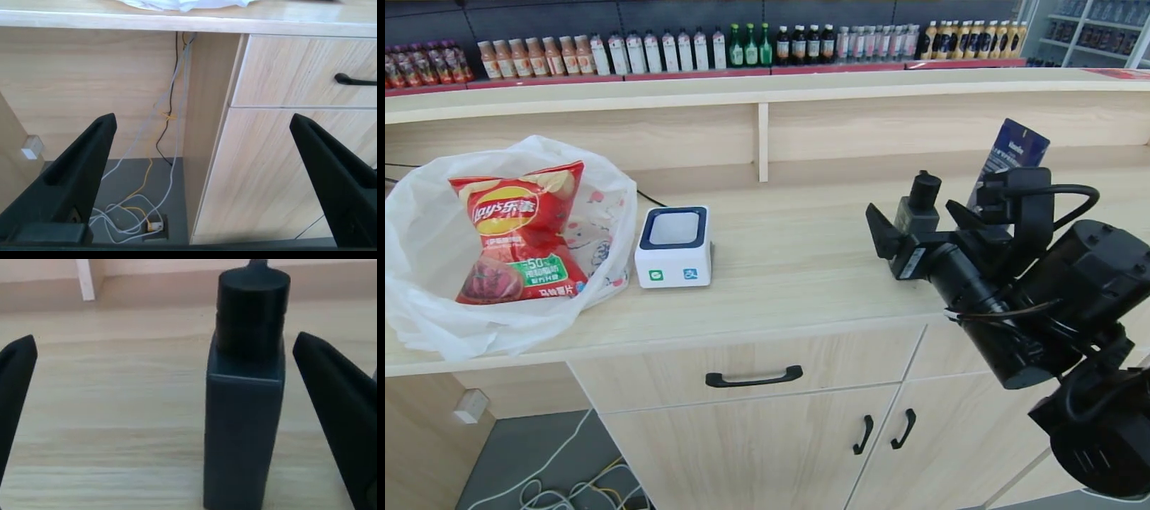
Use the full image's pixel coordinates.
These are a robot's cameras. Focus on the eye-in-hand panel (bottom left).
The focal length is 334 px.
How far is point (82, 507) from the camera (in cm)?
20.5
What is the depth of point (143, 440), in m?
0.244
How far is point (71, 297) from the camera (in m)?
0.488
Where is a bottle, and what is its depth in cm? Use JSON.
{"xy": [246, 429], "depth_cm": 15.4}
